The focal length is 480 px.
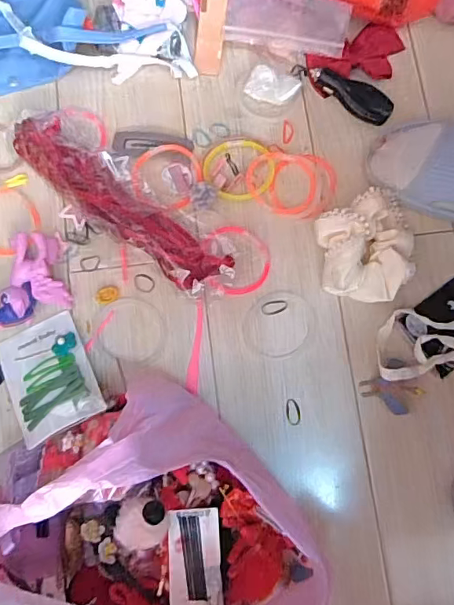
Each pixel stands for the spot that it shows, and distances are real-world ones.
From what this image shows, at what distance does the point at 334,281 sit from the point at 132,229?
0.639 ft

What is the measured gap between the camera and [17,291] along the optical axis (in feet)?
1.455

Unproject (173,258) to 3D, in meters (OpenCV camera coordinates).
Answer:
(-0.048, -0.040, 0.440)

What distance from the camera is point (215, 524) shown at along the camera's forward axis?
1.182 feet

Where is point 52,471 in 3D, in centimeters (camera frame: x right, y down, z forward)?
(-13.9, 13.4, 38.5)

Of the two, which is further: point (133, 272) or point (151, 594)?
point (133, 272)

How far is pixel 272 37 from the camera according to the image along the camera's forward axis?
503 mm

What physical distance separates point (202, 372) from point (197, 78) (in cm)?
31.4

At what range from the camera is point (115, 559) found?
0.353 meters

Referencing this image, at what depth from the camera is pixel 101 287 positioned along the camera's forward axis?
47.0 cm

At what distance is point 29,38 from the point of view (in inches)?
18.93

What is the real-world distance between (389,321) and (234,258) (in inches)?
6.41

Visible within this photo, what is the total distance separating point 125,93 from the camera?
51.3 centimetres

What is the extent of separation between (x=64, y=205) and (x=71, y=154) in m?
0.051

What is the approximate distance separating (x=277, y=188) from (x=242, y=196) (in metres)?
0.038

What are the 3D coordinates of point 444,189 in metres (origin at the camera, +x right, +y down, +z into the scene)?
(0.209, -0.109, 0.466)

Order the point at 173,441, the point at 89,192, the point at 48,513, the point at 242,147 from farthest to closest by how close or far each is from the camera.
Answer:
1. the point at 242,147
2. the point at 89,192
3. the point at 173,441
4. the point at 48,513

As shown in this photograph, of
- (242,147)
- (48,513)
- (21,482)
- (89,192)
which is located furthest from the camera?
(242,147)

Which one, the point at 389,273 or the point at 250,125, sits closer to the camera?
the point at 389,273

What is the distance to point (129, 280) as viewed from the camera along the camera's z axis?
473 millimetres

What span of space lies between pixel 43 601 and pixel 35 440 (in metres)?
0.131

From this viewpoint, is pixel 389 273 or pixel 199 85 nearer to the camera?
pixel 389 273

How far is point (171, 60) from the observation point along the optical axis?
51.5cm
